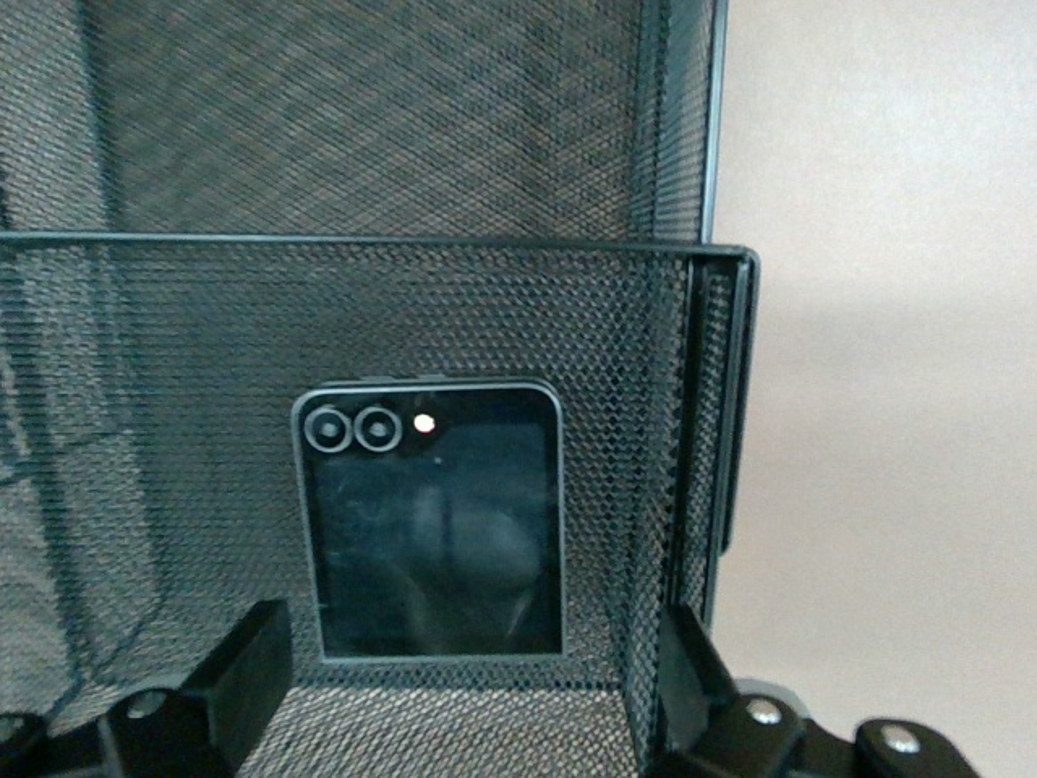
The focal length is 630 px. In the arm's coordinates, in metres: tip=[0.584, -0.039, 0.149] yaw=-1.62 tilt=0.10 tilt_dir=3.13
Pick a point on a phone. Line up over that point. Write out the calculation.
Phone: at (430, 478)
Where the gripper would land: (483, 594)
Gap right in the picture ≈ -0.013 m
Gap up in the picture ≈ 0.034 m
Picture right, in the arm's axes = (cos(yaw), sin(yaw)) = (cos(-1.62), sin(-1.62)) = (-0.049, -0.999)
Picture up, in the arm's axes = (-sin(yaw), cos(yaw)) = (0.999, -0.049)
Move = gap right × picture right + gap up × picture up = -0.013 × (-0.049, -0.999) + 0.034 × (0.999, -0.049) = (0.035, 0.011) m
Target = tip + move = (0.584, -0.039) + (0.035, 0.011) = (0.619, -0.028) m
Distance to move = √(0.035² + 0.011²) = 0.037 m
Lined up already (within 0.02 m)? 0.037 ≥ 0.02, so no
